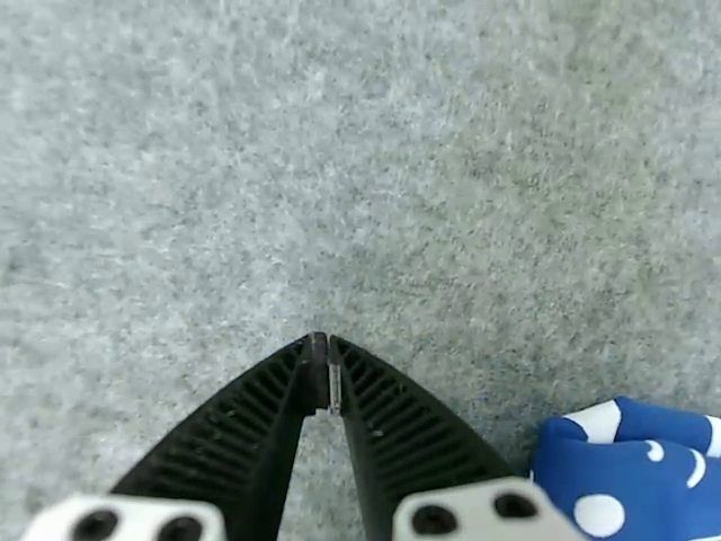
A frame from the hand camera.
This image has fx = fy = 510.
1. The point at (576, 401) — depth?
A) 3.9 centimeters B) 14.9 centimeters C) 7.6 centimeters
B) 14.9 centimeters
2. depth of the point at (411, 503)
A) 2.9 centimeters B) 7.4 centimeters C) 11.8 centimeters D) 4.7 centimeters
B) 7.4 centimeters
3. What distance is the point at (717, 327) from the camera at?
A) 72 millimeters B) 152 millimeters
B) 152 millimeters
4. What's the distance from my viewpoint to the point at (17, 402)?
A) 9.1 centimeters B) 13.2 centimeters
B) 13.2 centimeters
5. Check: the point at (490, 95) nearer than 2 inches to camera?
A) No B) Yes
A) No
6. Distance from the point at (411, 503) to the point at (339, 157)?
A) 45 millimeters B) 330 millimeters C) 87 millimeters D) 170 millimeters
C) 87 millimeters
